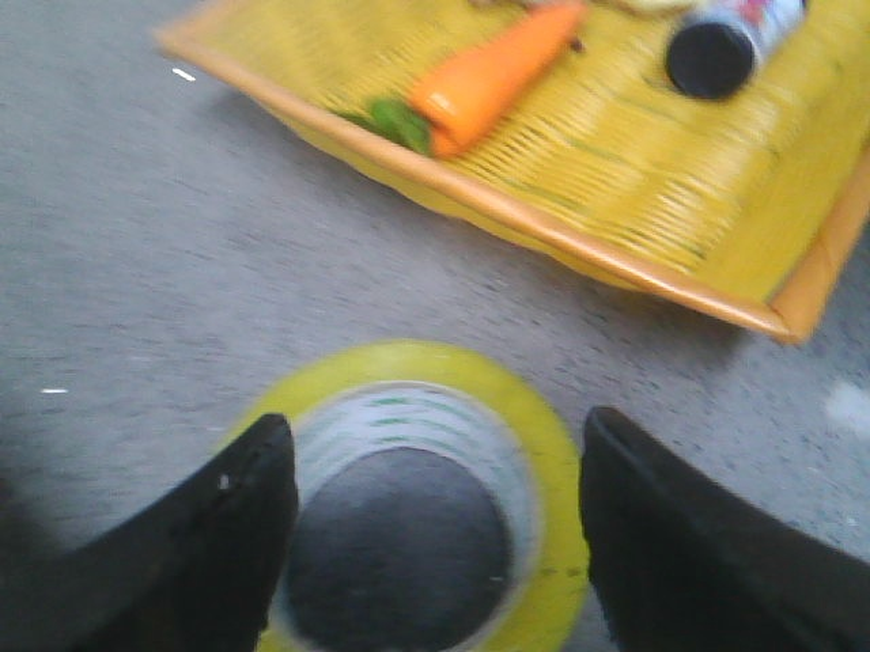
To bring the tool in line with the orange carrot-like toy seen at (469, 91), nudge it right.
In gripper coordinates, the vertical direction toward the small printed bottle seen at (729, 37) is up.
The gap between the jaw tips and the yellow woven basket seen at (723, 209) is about 236 millimetres.
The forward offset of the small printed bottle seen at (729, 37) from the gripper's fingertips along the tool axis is 233 millimetres.
